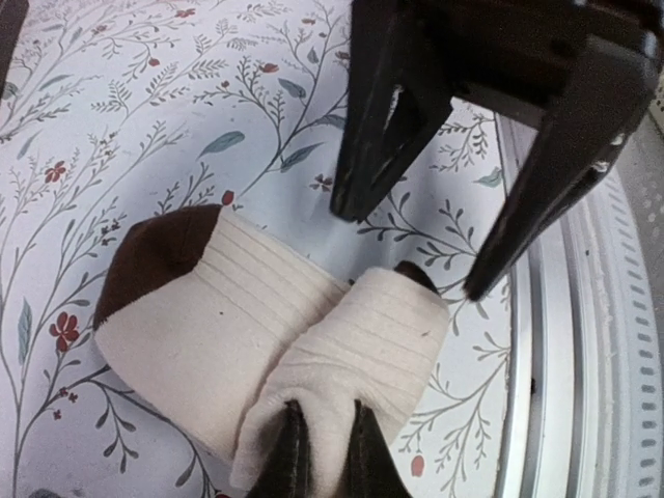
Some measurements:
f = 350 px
Say how far point (426, 35) is from point (209, 237).
(A) 57 mm
(B) 191 mm
(C) 104 mm
(D) 31 mm
(C)
Point (249, 175) is further than point (426, 35) by how much?
(A) 58 mm
(B) 87 mm
(A)
From the camera's point of view, is point (286, 47) more than 180 mm away?
(A) Yes
(B) No
(A)
